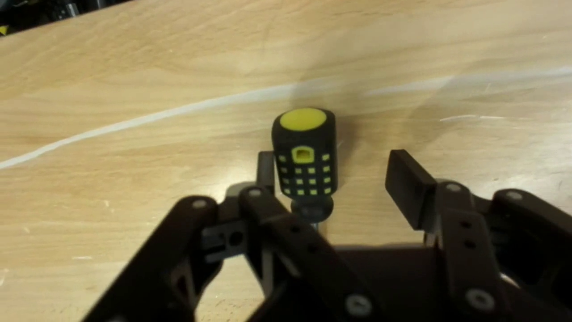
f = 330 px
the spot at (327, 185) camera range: 15.6 centimeters
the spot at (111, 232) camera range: 23.7 centimeters
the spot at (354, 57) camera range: 16.1 centimeters
